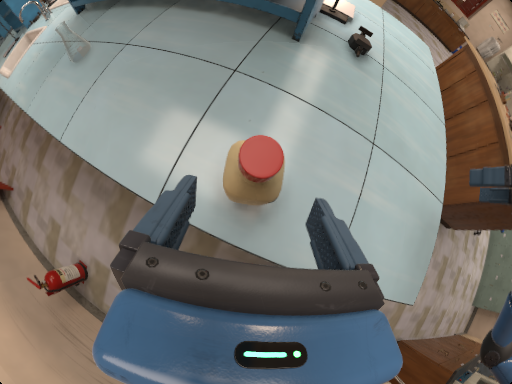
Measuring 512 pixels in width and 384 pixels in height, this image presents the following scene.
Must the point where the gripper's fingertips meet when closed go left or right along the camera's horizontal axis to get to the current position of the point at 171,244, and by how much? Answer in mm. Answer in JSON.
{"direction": "left", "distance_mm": 47}

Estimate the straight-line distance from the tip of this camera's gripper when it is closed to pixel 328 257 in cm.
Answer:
7.2

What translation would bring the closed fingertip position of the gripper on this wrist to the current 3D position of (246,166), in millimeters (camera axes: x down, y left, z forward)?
(-29, 7, 3)

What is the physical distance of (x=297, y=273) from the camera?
0.065 m

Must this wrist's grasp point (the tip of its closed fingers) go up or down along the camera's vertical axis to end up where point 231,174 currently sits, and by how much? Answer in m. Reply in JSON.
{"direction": "up", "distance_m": 0.026}

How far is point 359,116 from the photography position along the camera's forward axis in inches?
14.04

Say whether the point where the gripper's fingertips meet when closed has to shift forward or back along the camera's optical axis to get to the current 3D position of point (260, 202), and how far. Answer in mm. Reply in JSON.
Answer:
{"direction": "forward", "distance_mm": 66}

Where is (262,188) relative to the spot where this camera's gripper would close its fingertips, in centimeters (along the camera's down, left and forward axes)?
(-1.2, -0.8, 4.2)

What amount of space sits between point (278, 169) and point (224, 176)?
69mm

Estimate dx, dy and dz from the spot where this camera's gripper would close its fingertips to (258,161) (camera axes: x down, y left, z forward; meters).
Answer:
(-0.033, -0.003, 0.005)

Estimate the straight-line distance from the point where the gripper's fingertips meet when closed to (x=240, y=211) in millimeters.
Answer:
156

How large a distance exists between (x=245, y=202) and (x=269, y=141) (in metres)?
0.115

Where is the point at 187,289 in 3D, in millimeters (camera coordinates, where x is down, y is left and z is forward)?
(29, 21, 50)

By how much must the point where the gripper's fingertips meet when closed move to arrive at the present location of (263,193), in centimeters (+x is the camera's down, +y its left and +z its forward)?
(-0.7, -0.9, 4.6)

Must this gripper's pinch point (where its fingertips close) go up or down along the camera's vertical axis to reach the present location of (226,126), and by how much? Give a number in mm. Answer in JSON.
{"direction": "up", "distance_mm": 122}

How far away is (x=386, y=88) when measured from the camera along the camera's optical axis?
38.4 cm

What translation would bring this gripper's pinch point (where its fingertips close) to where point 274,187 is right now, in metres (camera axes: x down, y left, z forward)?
(-0.013, -0.020, 0.047)

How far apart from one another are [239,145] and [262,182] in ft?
0.161

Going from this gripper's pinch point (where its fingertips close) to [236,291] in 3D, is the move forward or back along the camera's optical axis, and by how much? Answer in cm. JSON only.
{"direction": "back", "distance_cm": 10.0}

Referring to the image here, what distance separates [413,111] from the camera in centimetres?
39.1
